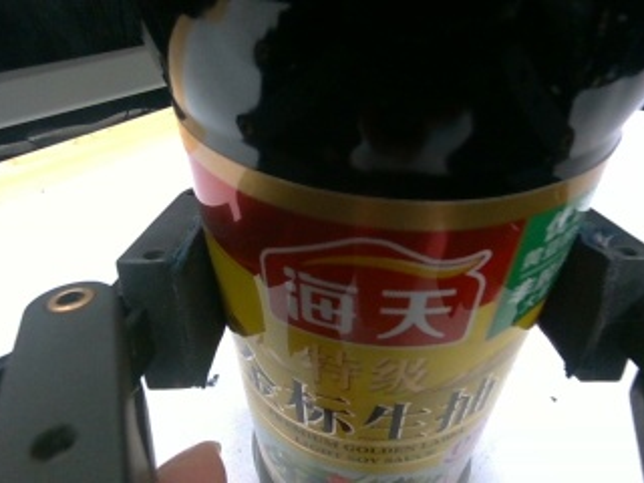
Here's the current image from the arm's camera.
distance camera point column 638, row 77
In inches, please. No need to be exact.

2 inches

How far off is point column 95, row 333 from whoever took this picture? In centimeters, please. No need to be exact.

7 centimeters

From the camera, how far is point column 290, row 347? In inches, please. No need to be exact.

3 inches

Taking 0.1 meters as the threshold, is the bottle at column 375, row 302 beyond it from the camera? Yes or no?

no

